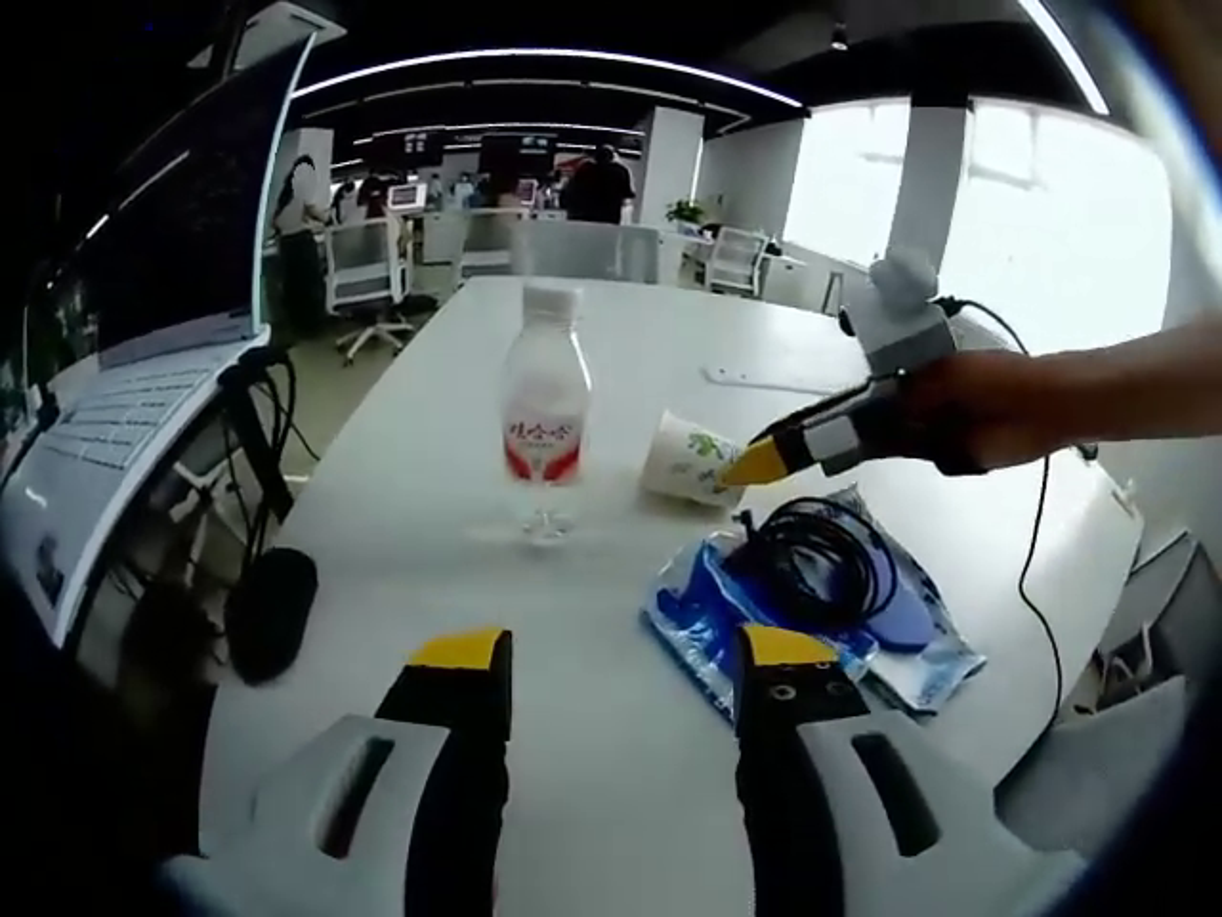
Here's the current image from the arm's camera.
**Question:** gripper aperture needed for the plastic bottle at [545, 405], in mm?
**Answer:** approx. 47mm

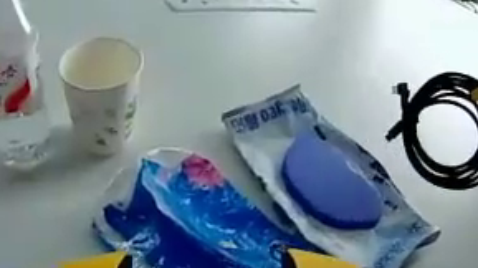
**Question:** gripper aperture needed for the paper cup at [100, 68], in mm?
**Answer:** approx. 54mm

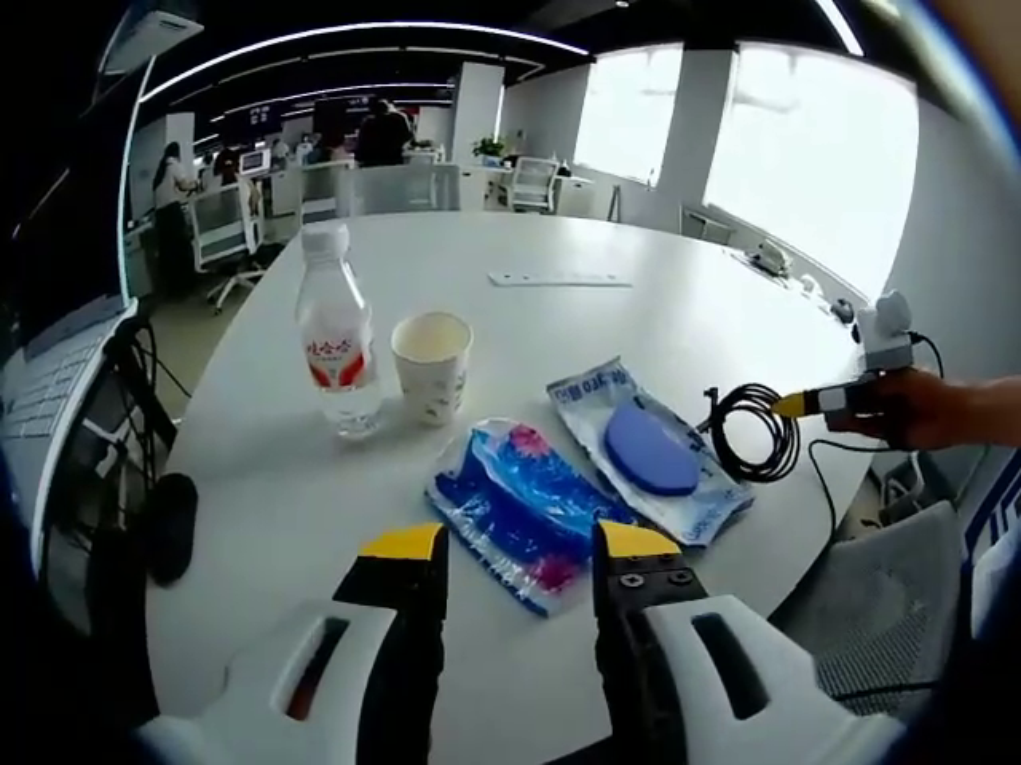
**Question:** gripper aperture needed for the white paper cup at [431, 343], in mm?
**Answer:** approx. 54mm

